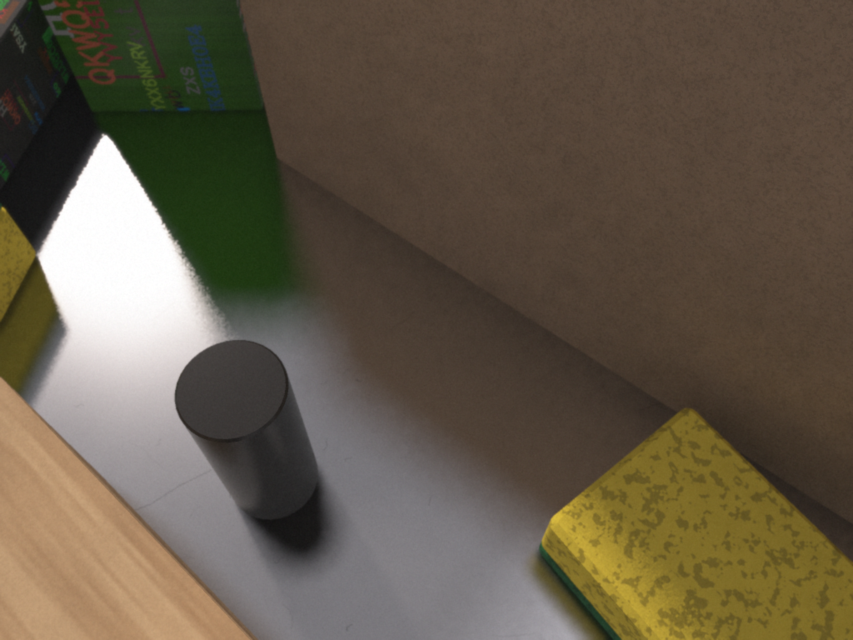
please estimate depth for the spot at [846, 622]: Roughly 21.2cm.
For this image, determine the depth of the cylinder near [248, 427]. Roughly 20.1cm.
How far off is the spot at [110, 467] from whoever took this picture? Roughly 26.5cm.
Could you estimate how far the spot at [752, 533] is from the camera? Roughly 22.4cm.
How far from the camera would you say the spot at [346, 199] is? Roughly 31.9cm.
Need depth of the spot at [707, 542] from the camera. Roughly 22.3cm.
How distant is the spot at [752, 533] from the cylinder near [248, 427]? Roughly 14.0cm.
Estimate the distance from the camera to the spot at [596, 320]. Roughly 26.6cm.
